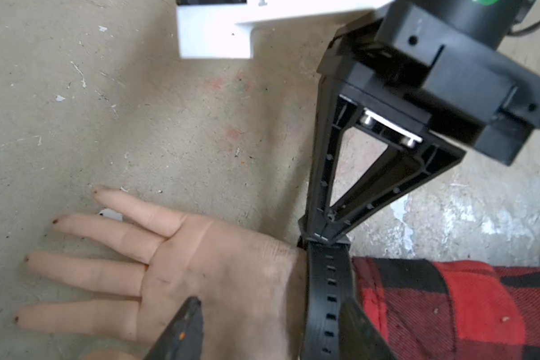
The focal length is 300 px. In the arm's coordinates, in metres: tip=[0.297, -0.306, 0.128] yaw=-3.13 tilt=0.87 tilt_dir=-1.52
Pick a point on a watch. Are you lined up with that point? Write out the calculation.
Watch: at (329, 298)
Where the gripper would land, going straight down: (279, 301)
Offset right in the picture ≈ 0.024 m
Offset up in the picture ≈ 0.002 m
Picture right, in the arm's axes = (cos(yaw), sin(yaw)) = (cos(-3.13), sin(-3.13)) = (-1.000, -0.012)
Picture up, in the arm's axes = (-sin(yaw), cos(yaw)) = (0.012, -1.000)
Move = offset right × picture right + offset up × picture up = 0.024 × (-1.000, -0.012) + 0.002 × (0.012, -1.000) = (-0.024, -0.002) m
Goal = tip + move = (0.297, -0.306) + (-0.024, -0.002) = (0.273, -0.308) m
Distance to move = √((-0.024)² + (-0.002)²) = 0.024 m
Lined up (within 0.02 m)? 0.024 ≥ 0.02, so no
